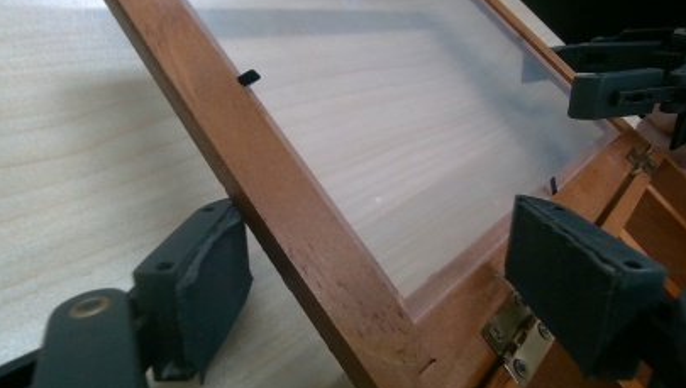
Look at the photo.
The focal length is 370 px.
Query: Camera distance of the hinge at [514, 336]? A rough figure will do.
Result: around 8 cm
Query: Give the depth of point [107, 205] relative to the camera. A rough figure will do.
Result: around 12 cm
Query: please estimate depth for point [642, 353]
A rough figure will do.
Result: around 6 cm
Query: camera to point [187, 358] distance pls
A rough figure will do.
Result: around 6 cm
Query: Which is at a greater distance from the camera, point [224, 365] or point [448, 348]?
Result: point [224, 365]
Query: In the actual world, the hinge at [514, 336] is how far from point [187, 358]? A rough figure will do.
Result: around 7 cm
